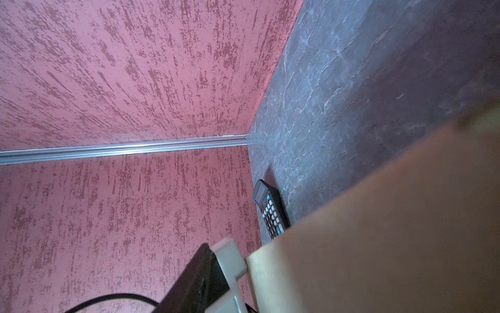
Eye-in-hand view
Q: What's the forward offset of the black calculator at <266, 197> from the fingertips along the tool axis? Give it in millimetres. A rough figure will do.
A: The black calculator at <266, 197> is 298 millimetres ahead.
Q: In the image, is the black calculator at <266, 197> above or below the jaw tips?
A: The black calculator at <266, 197> appears above the jaw tips in the image.
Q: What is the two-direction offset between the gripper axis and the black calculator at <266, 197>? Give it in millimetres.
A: Move 55 millimetres to the right and 217 millimetres down.
